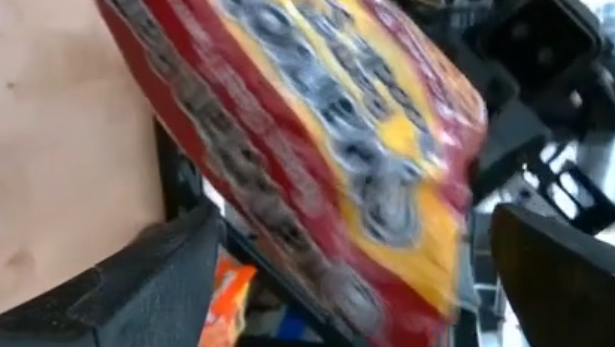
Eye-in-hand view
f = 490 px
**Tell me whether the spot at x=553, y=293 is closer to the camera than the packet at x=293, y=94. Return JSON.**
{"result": true}

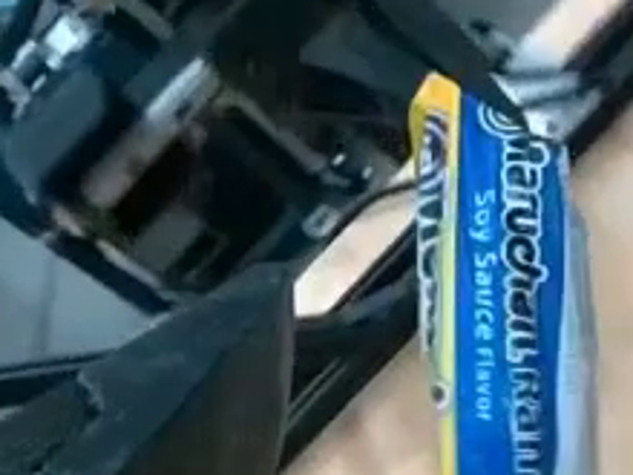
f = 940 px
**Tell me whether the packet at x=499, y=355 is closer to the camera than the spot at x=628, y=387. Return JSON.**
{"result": true}

